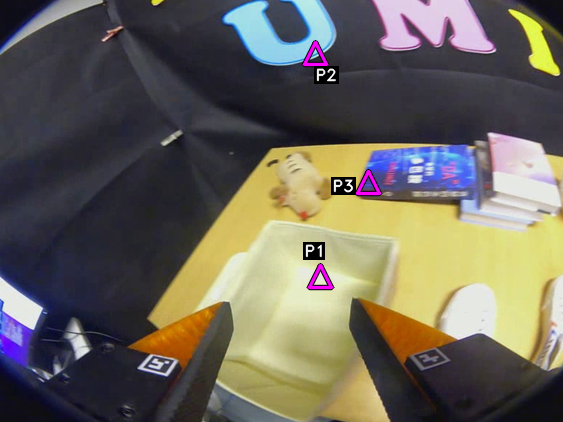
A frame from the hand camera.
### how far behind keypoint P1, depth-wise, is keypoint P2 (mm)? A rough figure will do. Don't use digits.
one hundred thirty-one millimetres

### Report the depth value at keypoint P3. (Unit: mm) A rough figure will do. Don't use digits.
five hundred twenty-eight millimetres

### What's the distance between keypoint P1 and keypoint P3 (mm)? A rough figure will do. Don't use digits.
two hundred seventy-three millimetres

